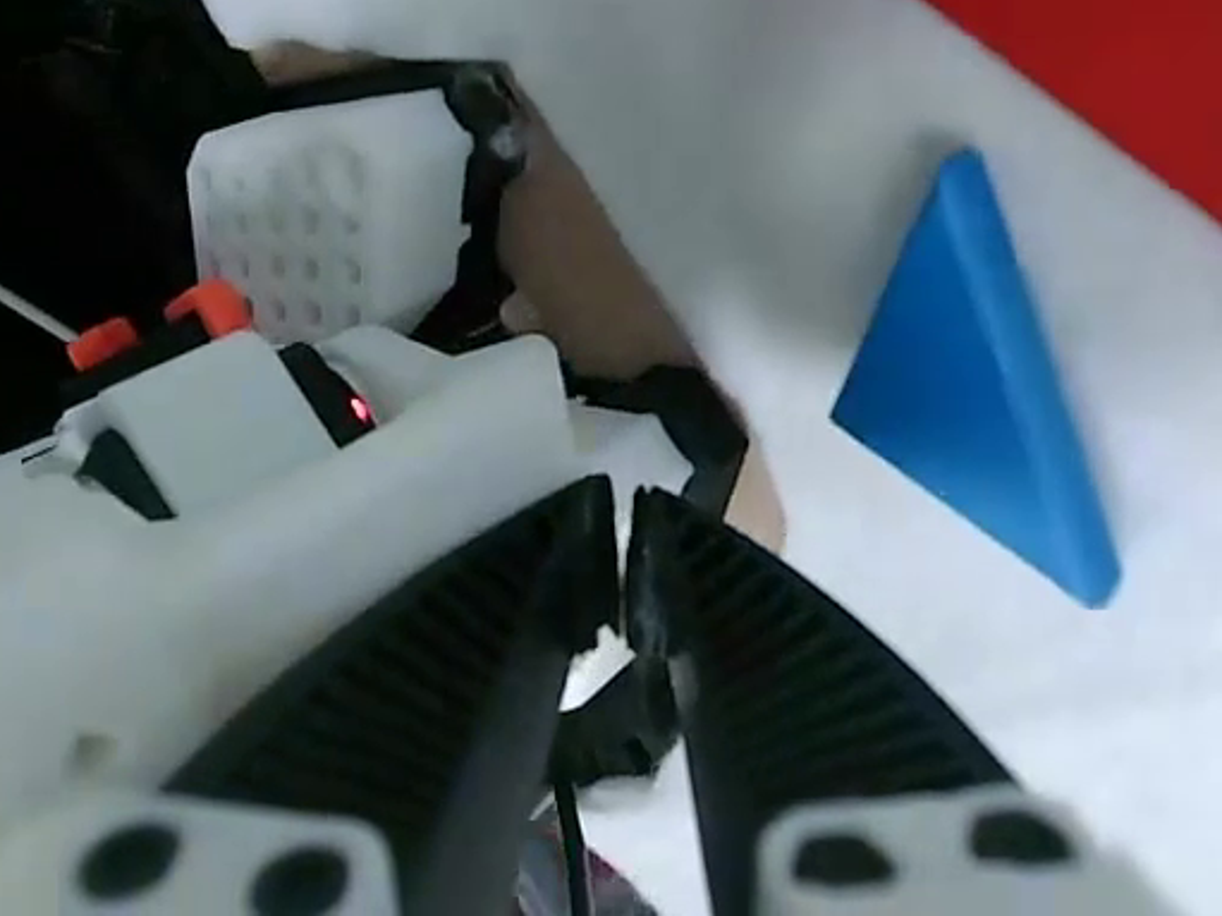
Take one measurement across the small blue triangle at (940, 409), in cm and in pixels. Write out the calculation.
True size ≈ 2.4 cm
Opposite edges: (855, 439), (1058, 368)
Size in the image = sqrt((1058 - 855)^2 + (439 - 368)^2) = 215 px
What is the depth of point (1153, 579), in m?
0.11
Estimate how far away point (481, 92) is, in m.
0.15
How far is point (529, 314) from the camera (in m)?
0.17
